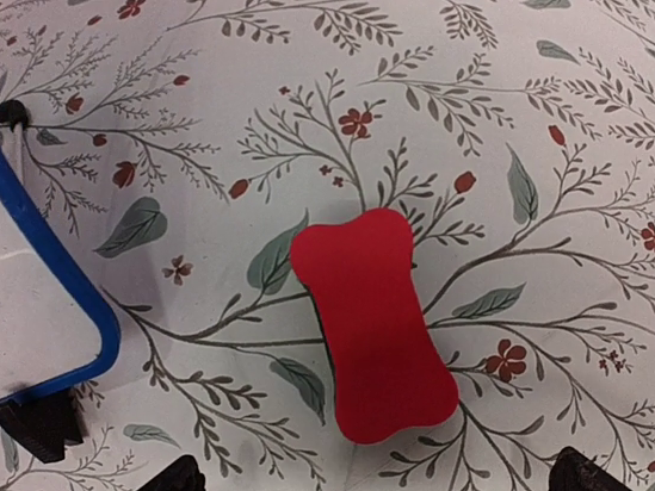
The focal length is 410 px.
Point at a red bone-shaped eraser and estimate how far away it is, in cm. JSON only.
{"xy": [372, 339], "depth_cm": 11.9}
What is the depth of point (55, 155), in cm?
14.1
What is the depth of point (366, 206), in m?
0.14
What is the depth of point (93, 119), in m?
0.14
